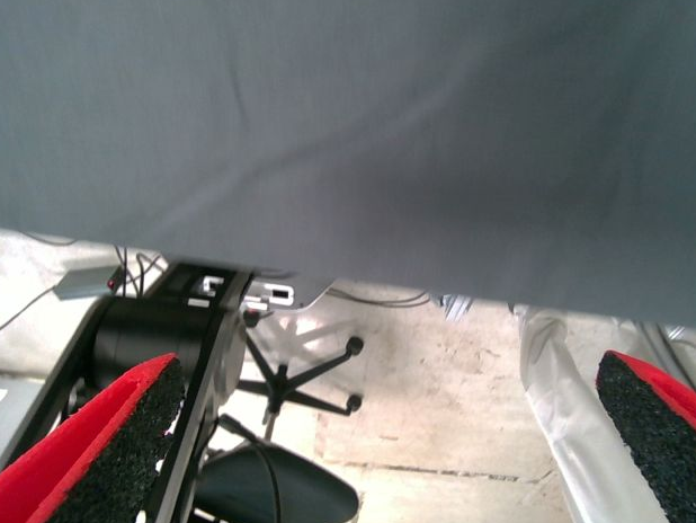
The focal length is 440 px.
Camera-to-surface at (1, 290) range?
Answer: The surface at (1, 290) sits about 1595 mm away.
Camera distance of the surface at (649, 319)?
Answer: Looks like 229 mm.
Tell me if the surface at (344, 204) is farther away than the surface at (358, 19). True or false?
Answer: True
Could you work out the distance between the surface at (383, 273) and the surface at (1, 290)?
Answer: I'd say 1887 mm.
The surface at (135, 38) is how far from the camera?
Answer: 157 mm from the camera.
